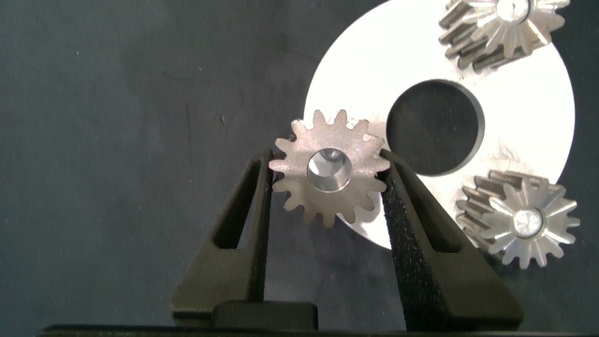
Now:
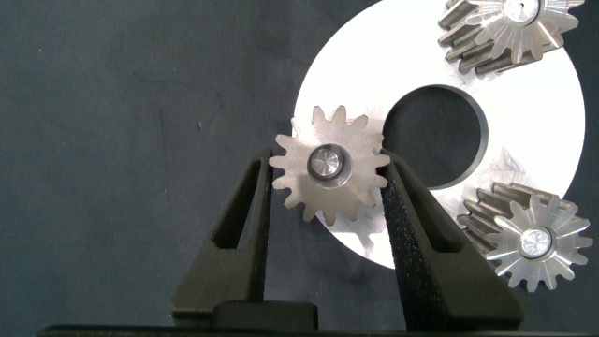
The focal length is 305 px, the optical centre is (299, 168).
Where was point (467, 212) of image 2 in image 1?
[465, 198]
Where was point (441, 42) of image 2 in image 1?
[441, 40]
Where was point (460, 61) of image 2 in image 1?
[458, 57]
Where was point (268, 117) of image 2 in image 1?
[285, 111]
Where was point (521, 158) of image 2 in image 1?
[516, 146]
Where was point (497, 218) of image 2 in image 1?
[492, 201]
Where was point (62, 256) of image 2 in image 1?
[96, 240]
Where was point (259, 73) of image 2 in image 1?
[276, 71]
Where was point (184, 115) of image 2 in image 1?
[208, 110]
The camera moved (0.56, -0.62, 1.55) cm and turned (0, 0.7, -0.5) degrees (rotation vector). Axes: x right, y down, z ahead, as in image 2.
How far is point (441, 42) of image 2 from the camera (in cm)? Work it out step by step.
Match in image 1: (441, 40)
Lens distortion: small
Corrected for the turn = (441, 40) rotated by (0, -0.7, 0.5) degrees = (438, 42)
Parallax in x = 438 - 441 = -3 px, too small to triangulate
Estimated depth: about 14.5 cm
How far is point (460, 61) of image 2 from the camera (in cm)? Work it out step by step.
Match in image 1: (458, 57)
Lens distortion: small
Corrected for the turn = (458, 57) rotated by (0, -0.7, 0.5) degrees = (454, 59)
Parallax in x = 454 - 460 = -6 px, too small to triangulate
Estimated depth: about 14.7 cm
